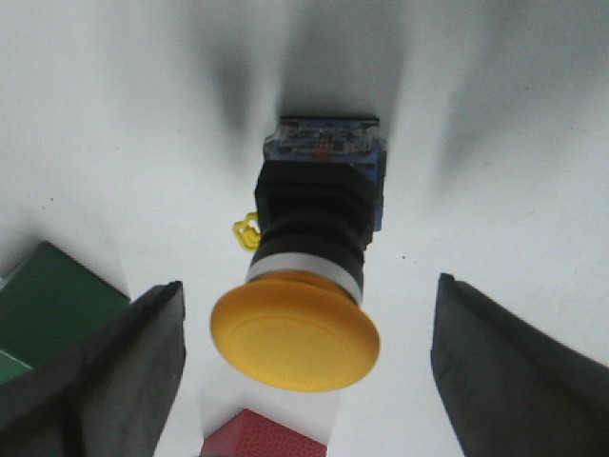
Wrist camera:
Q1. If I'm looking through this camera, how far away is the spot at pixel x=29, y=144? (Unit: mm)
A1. 158mm

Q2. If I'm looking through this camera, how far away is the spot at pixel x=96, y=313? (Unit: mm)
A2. 199mm

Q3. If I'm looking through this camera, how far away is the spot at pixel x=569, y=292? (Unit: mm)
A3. 160mm

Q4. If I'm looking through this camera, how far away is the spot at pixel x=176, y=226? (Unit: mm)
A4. 171mm

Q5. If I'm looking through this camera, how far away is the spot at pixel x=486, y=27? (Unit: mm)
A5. 112mm

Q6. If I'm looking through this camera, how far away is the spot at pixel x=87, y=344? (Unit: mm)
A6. 86mm

